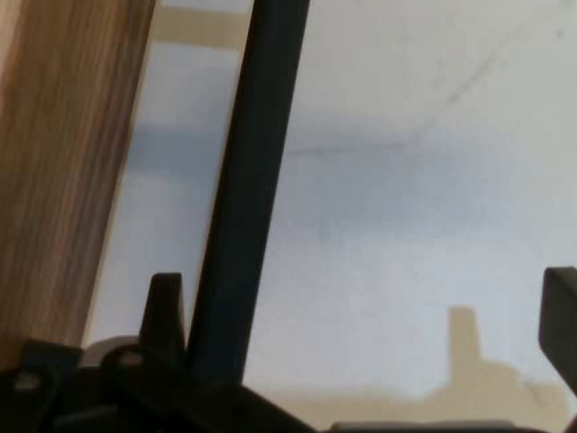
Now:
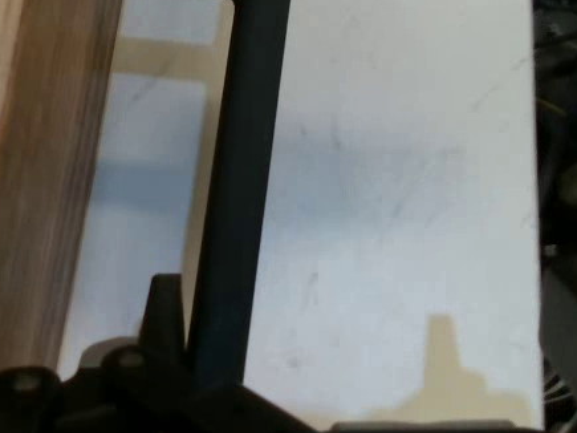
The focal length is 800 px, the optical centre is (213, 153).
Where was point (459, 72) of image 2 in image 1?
out of view
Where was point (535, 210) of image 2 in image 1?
out of view
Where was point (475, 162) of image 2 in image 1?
out of view
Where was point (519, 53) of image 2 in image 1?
out of view
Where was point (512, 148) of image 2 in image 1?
out of view
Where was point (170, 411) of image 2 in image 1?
on the gripper
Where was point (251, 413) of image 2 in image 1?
on the gripper
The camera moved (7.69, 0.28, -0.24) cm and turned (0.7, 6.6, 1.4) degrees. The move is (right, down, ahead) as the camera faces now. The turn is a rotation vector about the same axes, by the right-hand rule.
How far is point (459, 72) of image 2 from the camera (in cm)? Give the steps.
In image 1: out of view, so can't triangulate
Depth ≈ 28.4 cm
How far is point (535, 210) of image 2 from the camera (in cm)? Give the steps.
In image 1: out of view, so can't triangulate
Depth ≈ 27.2 cm
